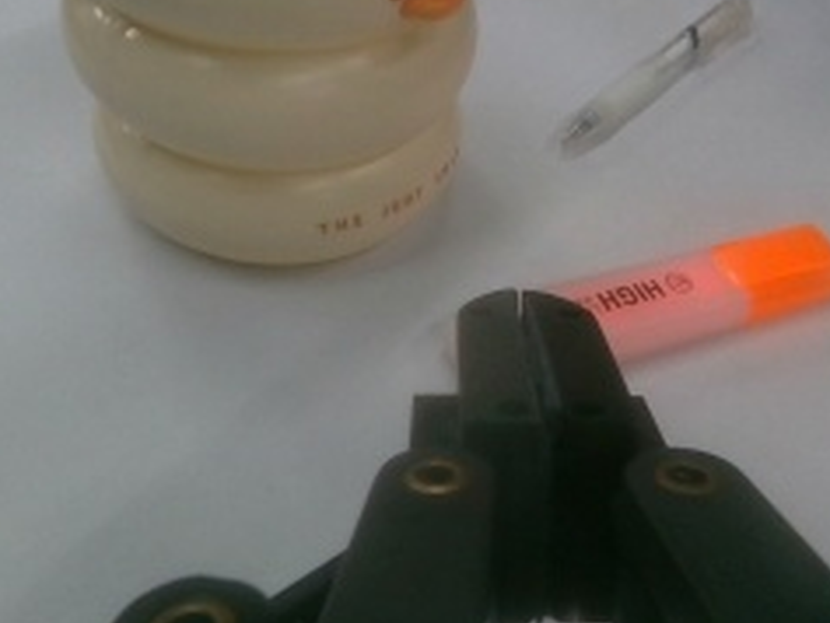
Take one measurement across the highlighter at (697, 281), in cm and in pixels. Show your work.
Actual size ≈ 2.2 cm
Opposite edges: (691, 254), (710, 332)
Apparent size = sqrt((710 - 691)^2 + (332 - 254)^2) = 80 px
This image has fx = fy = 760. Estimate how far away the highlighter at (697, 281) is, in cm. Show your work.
Distance = focal length * actual size / apparent size = 760 * 2.2 / 80 = 20.9 cm
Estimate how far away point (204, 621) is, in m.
0.06
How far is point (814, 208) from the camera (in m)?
0.25
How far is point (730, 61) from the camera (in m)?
0.31
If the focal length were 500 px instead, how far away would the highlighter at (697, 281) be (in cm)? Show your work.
Distance = focal length * actual size / apparent size = 500 * 2.2 / 80 = 13.8 cm
